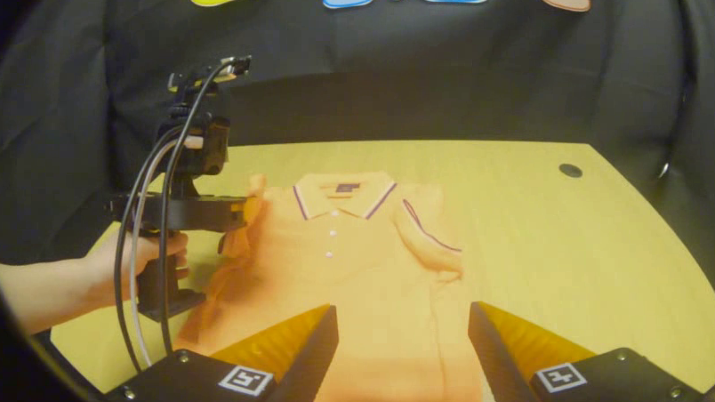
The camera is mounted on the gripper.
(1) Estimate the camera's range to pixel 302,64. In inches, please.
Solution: about 21.7 inches
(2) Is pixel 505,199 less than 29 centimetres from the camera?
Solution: no
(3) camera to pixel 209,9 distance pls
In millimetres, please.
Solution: about 469 millimetres
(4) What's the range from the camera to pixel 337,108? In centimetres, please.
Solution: about 60.4 centimetres
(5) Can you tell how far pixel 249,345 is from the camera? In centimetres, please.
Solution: about 10.2 centimetres
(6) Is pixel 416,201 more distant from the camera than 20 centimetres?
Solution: yes
